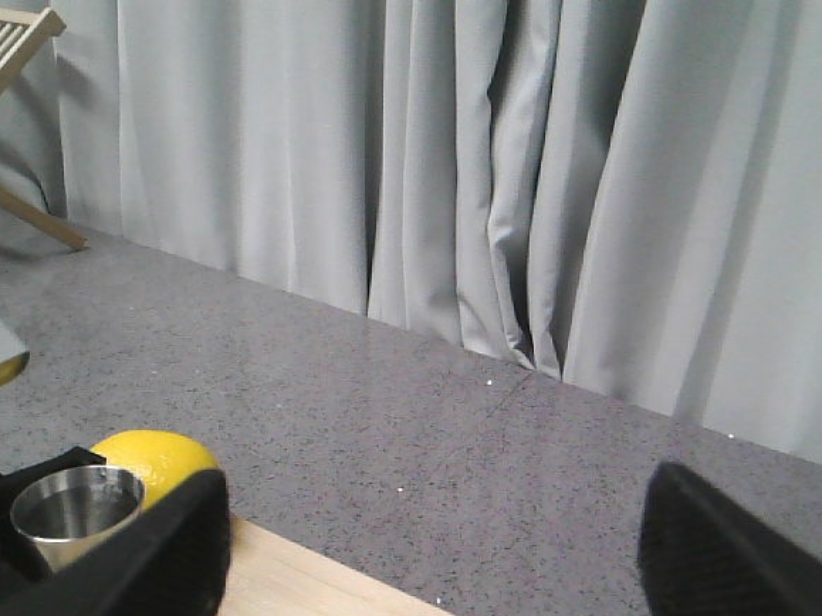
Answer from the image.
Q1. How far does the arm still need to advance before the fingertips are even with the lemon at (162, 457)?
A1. 23.8 centimeters.

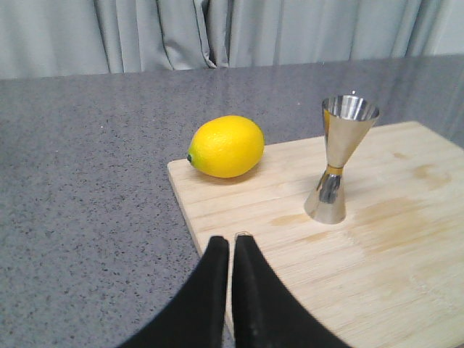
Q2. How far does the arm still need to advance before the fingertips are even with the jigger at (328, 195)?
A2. 20.6 centimeters.

